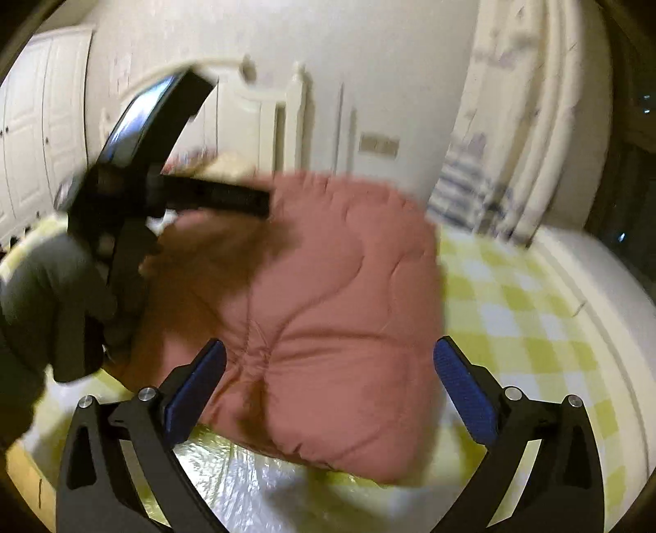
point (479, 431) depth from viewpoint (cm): 6.0
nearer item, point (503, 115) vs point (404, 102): point (503, 115)
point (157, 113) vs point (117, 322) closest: point (157, 113)
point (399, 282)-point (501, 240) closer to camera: point (399, 282)
